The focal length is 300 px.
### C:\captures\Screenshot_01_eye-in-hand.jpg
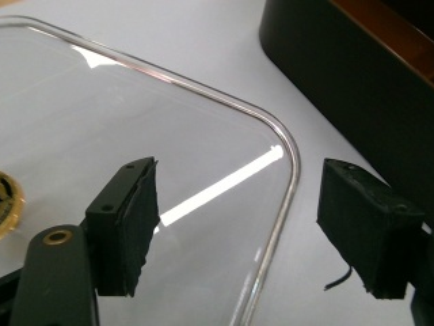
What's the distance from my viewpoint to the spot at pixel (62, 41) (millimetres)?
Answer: 212
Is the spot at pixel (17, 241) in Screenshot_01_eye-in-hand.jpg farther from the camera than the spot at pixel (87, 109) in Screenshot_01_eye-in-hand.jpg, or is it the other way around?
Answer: spot at pixel (87, 109) in Screenshot_01_eye-in-hand.jpg
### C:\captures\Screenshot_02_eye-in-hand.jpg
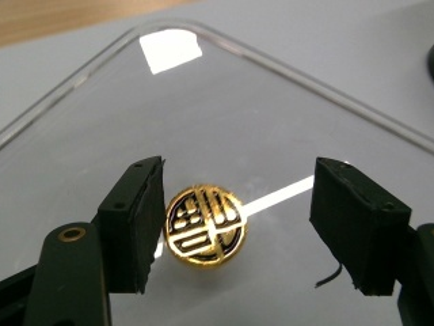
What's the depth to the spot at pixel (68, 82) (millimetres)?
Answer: 183
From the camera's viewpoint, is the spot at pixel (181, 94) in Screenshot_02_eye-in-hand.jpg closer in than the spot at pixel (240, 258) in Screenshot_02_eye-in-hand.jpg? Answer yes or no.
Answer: No.
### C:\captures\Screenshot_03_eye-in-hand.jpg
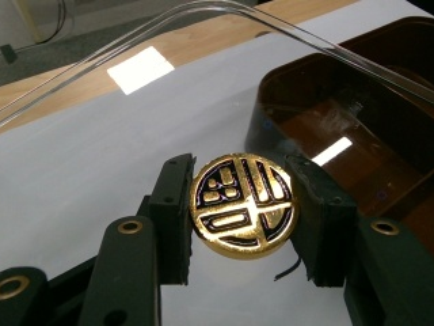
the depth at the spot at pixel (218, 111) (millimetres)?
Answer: 291
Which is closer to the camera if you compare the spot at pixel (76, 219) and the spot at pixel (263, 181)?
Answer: spot at pixel (263, 181)
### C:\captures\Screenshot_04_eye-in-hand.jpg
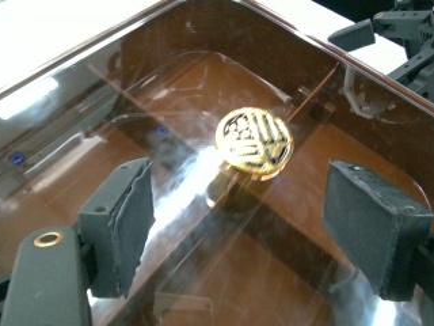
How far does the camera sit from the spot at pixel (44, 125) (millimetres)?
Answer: 191
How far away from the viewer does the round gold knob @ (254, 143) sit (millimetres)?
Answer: 149
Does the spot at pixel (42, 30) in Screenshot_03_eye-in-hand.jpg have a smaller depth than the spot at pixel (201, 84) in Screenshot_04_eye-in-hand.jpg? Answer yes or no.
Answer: No.
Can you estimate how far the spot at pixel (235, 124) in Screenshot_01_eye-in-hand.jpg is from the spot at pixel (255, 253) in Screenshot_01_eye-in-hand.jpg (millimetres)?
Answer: 81
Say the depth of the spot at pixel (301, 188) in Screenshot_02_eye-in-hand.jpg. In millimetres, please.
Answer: 160
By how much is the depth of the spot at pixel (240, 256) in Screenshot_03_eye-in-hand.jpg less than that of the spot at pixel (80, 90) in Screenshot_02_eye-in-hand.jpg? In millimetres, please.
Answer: 99
